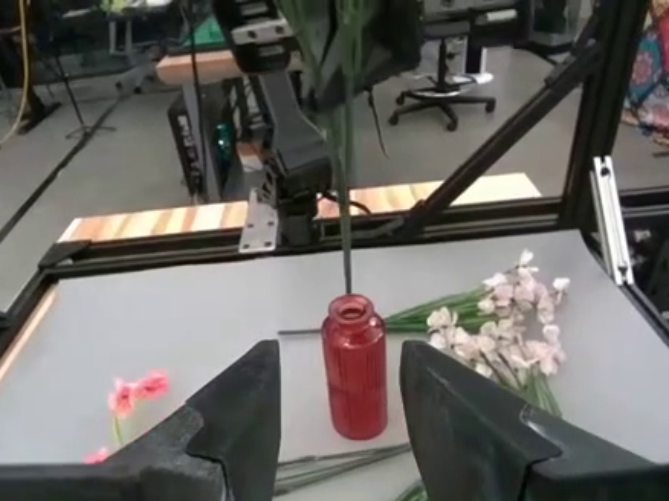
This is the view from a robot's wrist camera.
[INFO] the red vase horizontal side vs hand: right
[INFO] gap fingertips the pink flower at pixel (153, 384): 39.9 centimeters
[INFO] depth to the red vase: 38.3 centimeters
